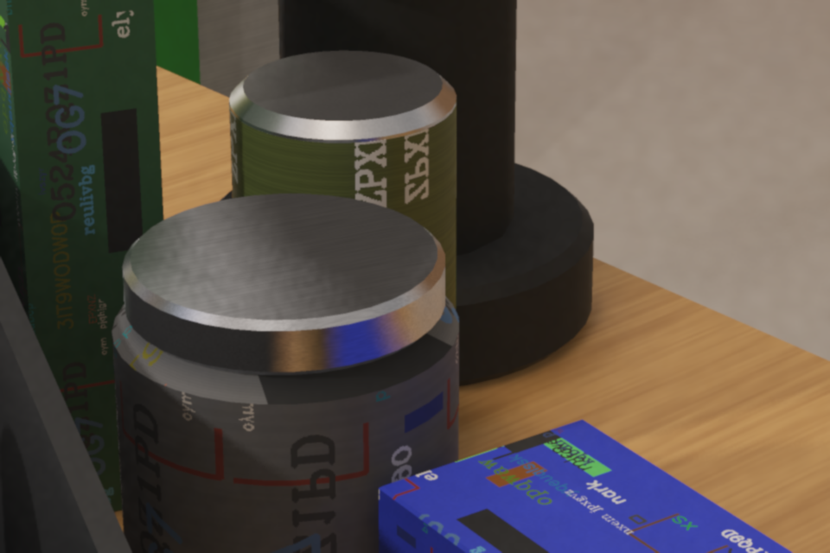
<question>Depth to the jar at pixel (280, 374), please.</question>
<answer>Approx. 0.635 metres</answer>
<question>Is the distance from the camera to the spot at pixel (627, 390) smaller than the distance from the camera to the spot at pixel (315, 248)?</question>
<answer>No</answer>
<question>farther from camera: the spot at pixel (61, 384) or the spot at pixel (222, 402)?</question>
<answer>The spot at pixel (61, 384)</answer>
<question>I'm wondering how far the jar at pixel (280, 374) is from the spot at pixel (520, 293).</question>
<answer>Approx. 0.222 metres</answer>
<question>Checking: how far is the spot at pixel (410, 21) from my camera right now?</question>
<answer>Approx. 0.822 metres</answer>
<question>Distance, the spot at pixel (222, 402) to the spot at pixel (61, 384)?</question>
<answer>Approx. 0.133 metres</answer>
